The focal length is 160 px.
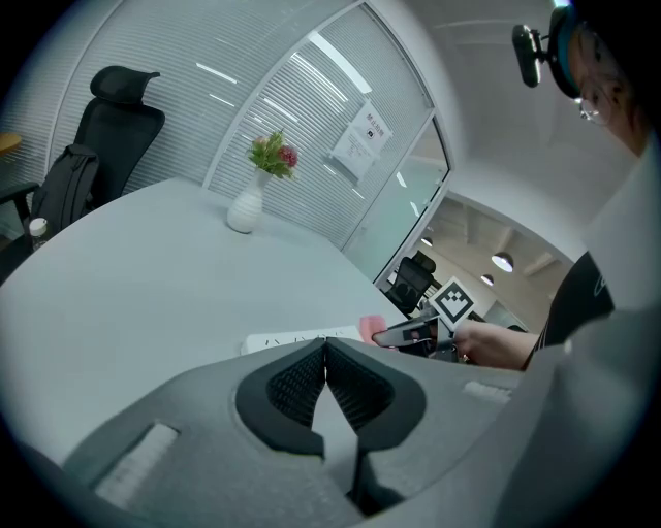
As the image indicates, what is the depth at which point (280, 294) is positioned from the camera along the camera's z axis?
0.320m

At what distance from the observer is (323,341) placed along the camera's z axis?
0.101 m

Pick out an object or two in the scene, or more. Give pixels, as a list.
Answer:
- strip (302, 339)

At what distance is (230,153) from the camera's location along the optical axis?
61.5 cm

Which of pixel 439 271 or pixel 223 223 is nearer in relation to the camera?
pixel 223 223

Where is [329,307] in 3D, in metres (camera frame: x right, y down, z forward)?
(0.001, 0.115, 0.383)

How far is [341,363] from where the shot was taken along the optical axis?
3.36 inches

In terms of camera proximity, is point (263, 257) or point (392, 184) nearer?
point (263, 257)

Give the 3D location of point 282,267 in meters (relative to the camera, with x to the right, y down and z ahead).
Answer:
(-0.132, 0.016, 0.426)

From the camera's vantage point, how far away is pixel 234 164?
0.656 meters

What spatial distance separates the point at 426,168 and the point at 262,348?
2.169 metres

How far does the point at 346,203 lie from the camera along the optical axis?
3.840 ft

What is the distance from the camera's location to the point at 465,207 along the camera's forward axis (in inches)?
140.66

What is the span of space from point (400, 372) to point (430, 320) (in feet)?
0.706

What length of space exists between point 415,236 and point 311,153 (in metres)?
1.701

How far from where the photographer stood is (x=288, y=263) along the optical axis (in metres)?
0.469

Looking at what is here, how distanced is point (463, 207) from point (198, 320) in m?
5.625

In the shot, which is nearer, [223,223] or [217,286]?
[217,286]
